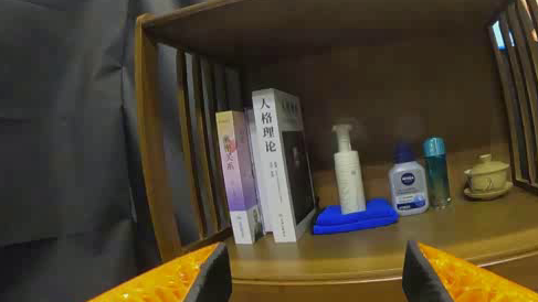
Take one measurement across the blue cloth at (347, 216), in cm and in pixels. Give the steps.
Actual size ≈ 14.0 cm
Opposite edges: (313, 222), (394, 209)
Size in pixels = √((394 - 313)² + (222 - 209)²) = 82 px
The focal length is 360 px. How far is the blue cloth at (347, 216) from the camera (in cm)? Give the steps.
Distance = focal length × actual size / size in pixels = 360 × 14.0 / 82 = 61.5 cm
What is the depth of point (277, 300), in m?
0.372
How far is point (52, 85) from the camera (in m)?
0.834
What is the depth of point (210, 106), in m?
0.638
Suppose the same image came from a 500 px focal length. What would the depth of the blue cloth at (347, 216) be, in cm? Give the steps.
Distance = focal length × actual size / size in pixels = 500 × 14.0 / 82 = 85.4 cm
